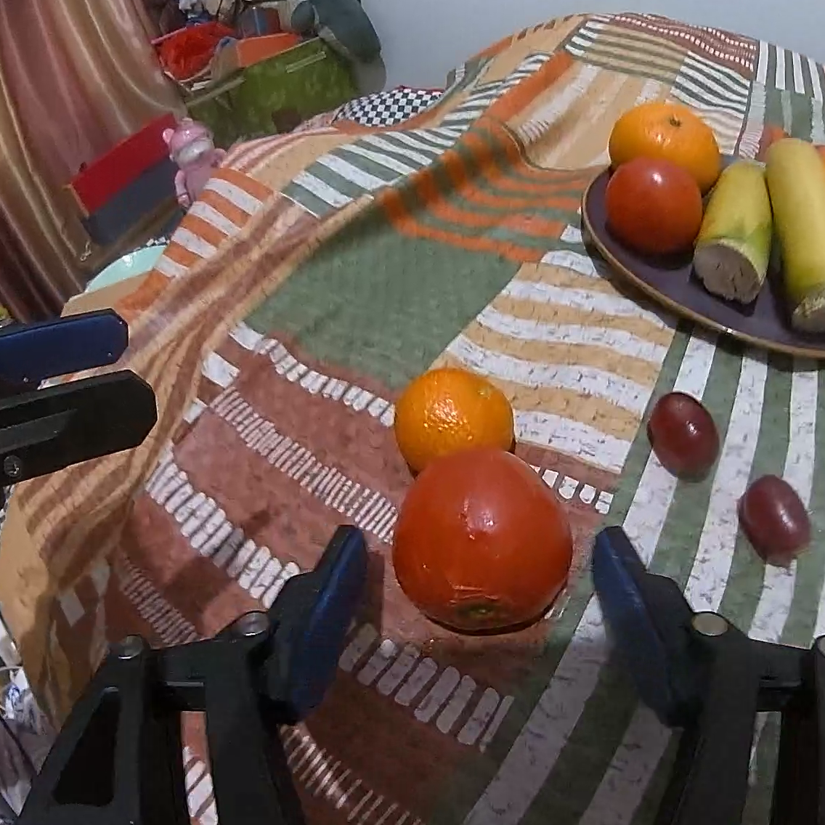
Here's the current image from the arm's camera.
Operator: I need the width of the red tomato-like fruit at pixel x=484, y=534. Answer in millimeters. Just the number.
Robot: 43
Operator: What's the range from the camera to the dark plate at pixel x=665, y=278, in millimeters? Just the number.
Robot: 185
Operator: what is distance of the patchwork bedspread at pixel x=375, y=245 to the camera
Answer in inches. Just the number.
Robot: 9.3
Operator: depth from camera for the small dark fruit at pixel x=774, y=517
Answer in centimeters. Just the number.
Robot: 10.8
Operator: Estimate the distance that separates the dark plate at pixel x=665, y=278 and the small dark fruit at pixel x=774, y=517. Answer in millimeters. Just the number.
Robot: 122
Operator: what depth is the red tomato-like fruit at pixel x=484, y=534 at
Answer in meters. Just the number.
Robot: 0.092
